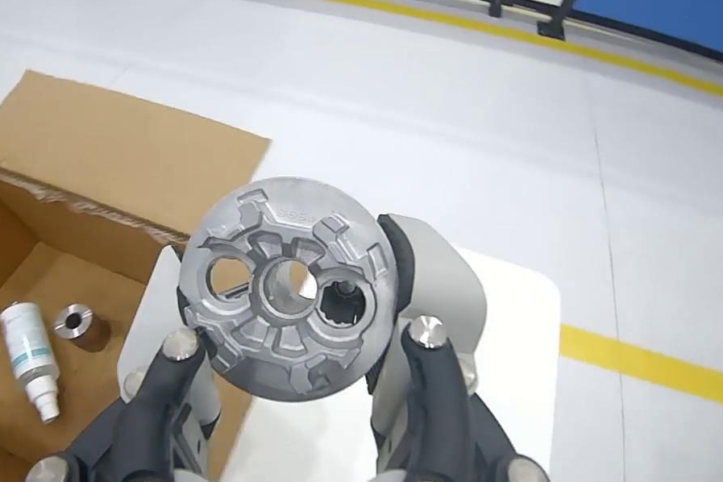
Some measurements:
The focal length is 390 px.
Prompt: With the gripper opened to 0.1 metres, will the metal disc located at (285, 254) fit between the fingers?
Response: Yes

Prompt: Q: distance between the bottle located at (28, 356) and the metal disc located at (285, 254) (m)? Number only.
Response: 0.410

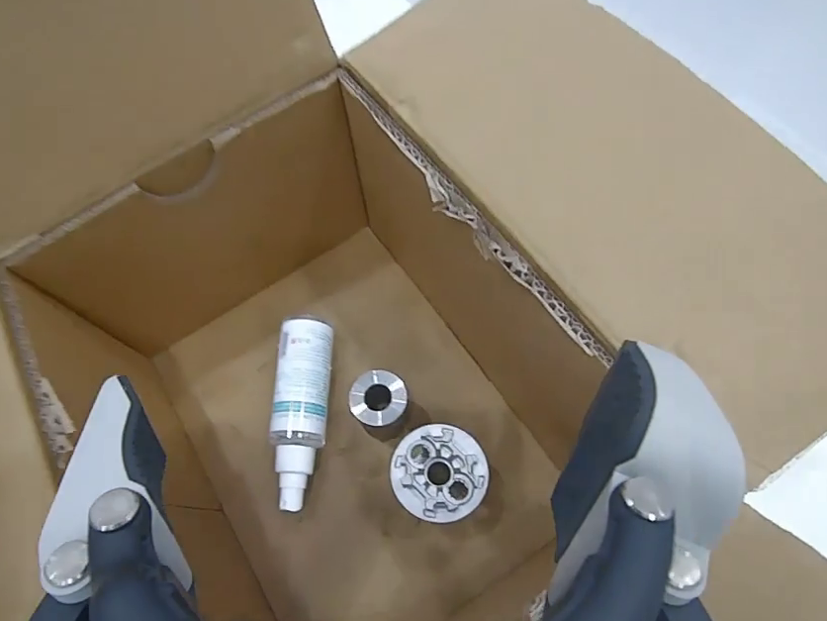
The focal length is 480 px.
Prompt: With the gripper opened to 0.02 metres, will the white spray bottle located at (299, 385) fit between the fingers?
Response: No

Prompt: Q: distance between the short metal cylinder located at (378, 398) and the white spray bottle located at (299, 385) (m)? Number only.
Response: 0.054

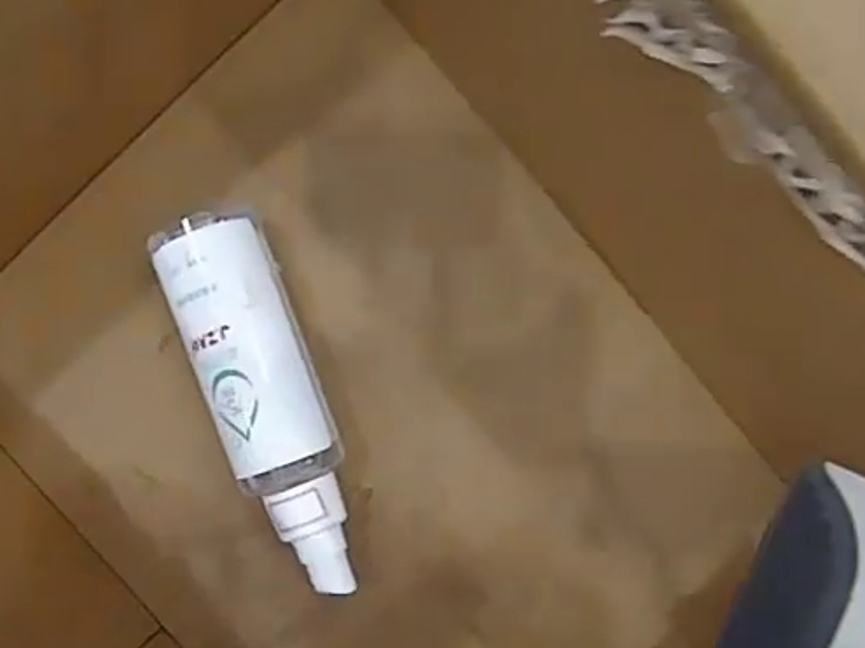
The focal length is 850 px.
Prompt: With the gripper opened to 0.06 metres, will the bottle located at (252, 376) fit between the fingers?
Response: Yes

